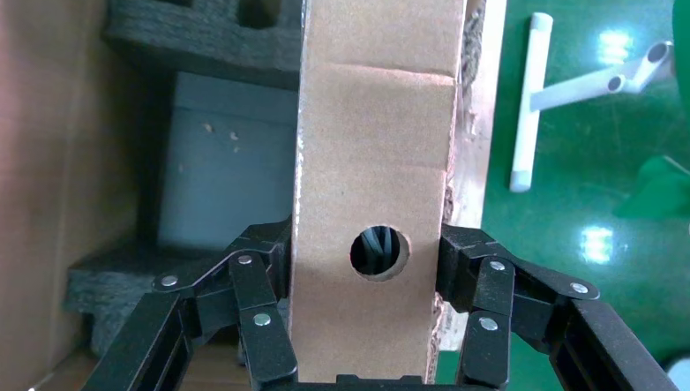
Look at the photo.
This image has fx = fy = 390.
Give me the range from the camera to the spot at (244, 44).
Answer:
37.3 cm
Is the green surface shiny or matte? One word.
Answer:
Shiny
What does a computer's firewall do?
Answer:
Filters network traffic
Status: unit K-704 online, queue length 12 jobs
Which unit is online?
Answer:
K-704
For this photo, is the grey slab seen at (226, 161) or the spot at (16, 160) closer to the camera?
Answer:
The spot at (16, 160)
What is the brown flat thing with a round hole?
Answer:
A piece of cardboard
Looking at this photo, what's the depth of the spot at (345, 327)?
Answer:
13.2 cm
depth of the spot at (342, 236)
Answer:
12.9 cm
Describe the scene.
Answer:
A black two-fingered gripper is positioned around a brown cardboard piece that has a round hole in it. To the left is an open space with dark grey foam and a flat grey surface. To the right is a shiny green surface with white tube-like pieces on it.
